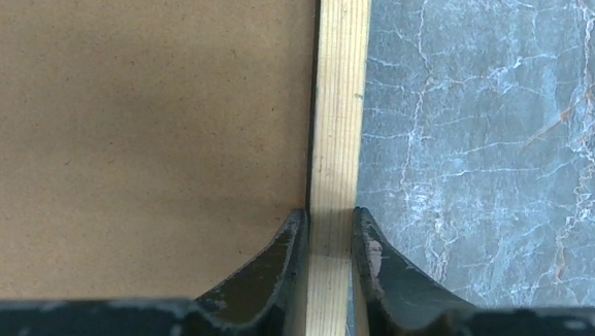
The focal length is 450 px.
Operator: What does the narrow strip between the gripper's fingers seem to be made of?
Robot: It seems to be made of light-coloured wood.
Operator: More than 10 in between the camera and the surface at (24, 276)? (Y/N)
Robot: N.
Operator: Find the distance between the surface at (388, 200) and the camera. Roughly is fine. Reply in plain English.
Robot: The estimated depth of the surface at (388, 200) from the camera is 6 in.
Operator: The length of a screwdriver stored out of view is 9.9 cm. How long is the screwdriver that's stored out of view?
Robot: 9.9 cm
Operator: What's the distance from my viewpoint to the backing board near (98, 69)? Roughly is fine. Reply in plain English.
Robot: The camera is separated from the backing board near (98, 69) by 6 in.
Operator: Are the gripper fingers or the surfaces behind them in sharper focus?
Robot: The surfaces behind are sharper, while the gripper fingers look blurry.
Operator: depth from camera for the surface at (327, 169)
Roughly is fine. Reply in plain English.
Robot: The z-distance from the camera to the surface at (327, 169) is 6 in.
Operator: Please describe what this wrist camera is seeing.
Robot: Two dark gripper fingers reach up from the bottom of the view, on either side of a pale strip with lengthwise grain. A flat brown panel fills the left side, and a blue-grey surface covered in pale crack-like veins fills the right.
